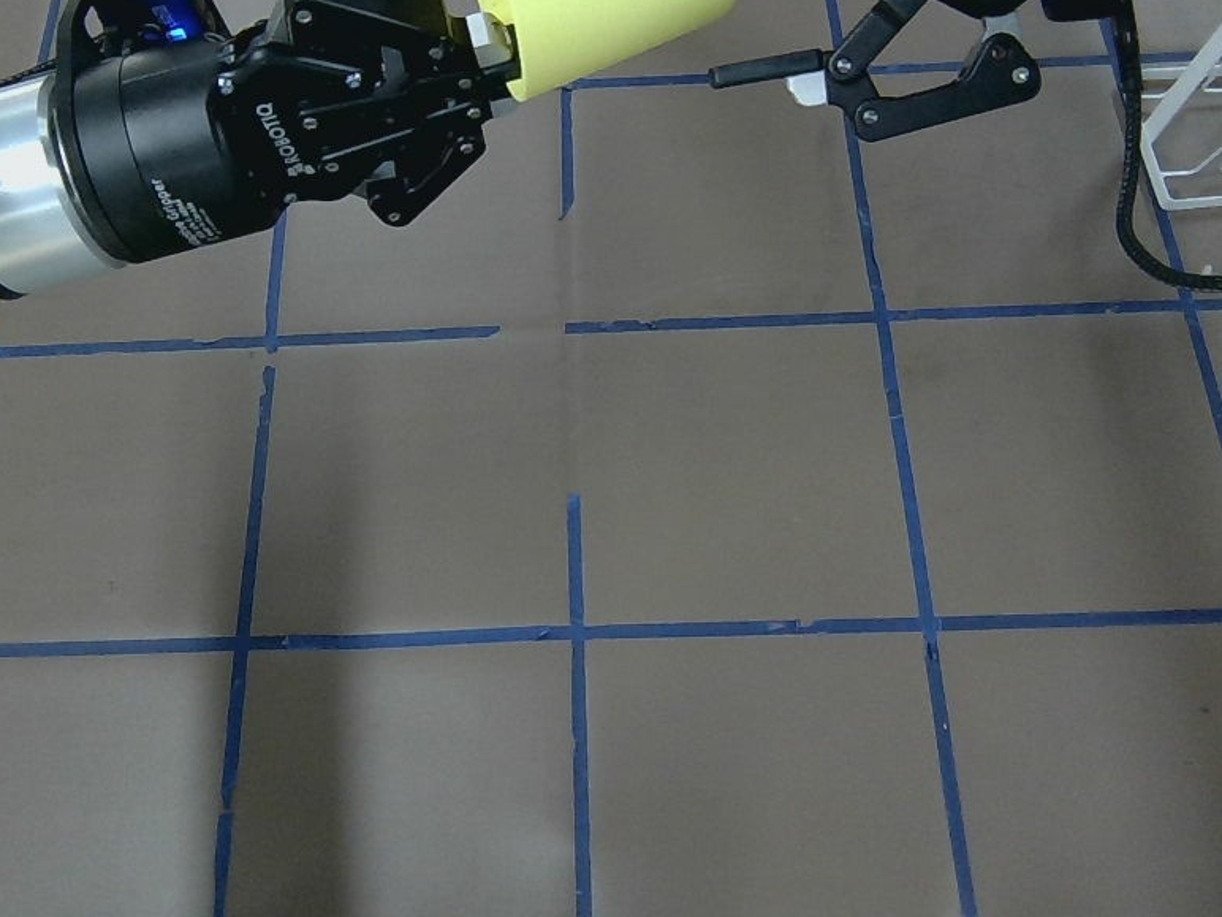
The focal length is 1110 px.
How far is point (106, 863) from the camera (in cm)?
74.1
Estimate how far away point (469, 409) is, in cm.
86.2
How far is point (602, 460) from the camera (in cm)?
83.5
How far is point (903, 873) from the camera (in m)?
0.711
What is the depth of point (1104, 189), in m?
0.908
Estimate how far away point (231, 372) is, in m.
0.886
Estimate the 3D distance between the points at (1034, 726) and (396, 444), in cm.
49.1
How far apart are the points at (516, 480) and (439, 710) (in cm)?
17.3
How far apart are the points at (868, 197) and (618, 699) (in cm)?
45.3
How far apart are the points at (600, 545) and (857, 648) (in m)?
0.192
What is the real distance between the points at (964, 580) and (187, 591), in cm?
56.2
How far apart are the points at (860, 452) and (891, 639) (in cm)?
13.8
